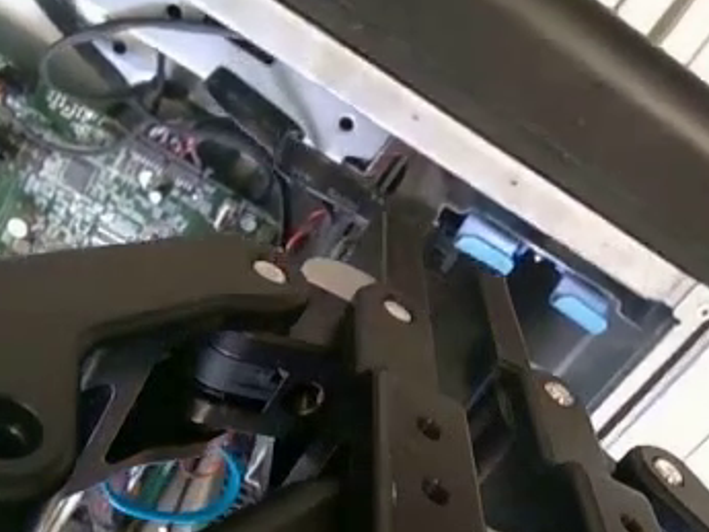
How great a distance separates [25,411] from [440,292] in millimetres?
91

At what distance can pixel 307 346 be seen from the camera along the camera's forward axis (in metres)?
0.113

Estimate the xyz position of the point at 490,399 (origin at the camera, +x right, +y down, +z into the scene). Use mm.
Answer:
(22, 22, 131)

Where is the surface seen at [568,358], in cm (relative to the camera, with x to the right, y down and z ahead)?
(7.0, 3.0, 26.0)

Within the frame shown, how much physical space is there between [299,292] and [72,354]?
41 millimetres

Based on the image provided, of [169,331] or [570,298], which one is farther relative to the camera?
[570,298]

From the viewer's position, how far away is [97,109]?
354 millimetres

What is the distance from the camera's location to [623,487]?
9.9 centimetres

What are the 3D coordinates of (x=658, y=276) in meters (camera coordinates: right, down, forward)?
(0.076, 0.003, 0.200)

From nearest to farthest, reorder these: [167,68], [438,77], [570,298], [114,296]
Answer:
[114,296], [438,77], [570,298], [167,68]

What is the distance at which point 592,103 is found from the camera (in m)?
0.185

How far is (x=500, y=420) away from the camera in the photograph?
125 mm

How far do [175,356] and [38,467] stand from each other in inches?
1.47

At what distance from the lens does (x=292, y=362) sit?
0.369 feet

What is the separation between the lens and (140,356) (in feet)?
0.313

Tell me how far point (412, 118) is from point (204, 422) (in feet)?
0.345

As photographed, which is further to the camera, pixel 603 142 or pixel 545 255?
pixel 545 255

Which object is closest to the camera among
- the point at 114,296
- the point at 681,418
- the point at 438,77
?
the point at 114,296

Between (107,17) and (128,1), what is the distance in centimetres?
1.0

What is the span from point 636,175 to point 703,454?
0.286m

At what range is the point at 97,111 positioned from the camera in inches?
13.93

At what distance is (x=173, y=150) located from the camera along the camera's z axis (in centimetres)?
35.1

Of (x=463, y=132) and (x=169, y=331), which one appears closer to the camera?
(x=169, y=331)
